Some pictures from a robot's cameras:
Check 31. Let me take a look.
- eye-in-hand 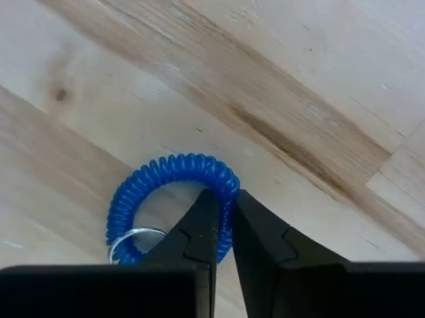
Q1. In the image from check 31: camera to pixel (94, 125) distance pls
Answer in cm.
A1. Approximately 10.1 centimeters

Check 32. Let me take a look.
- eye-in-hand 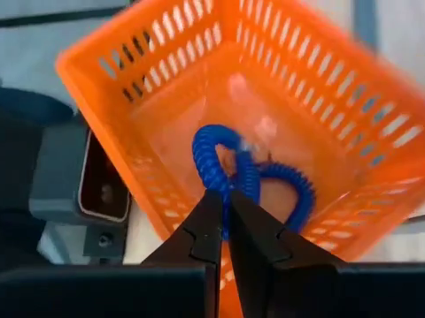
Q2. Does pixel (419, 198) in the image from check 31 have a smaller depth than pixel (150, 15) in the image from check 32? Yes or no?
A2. Yes

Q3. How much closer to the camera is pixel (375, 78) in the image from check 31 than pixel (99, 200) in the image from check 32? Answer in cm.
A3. 4.1 centimeters

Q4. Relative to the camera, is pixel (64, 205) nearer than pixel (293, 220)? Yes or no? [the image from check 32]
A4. Yes

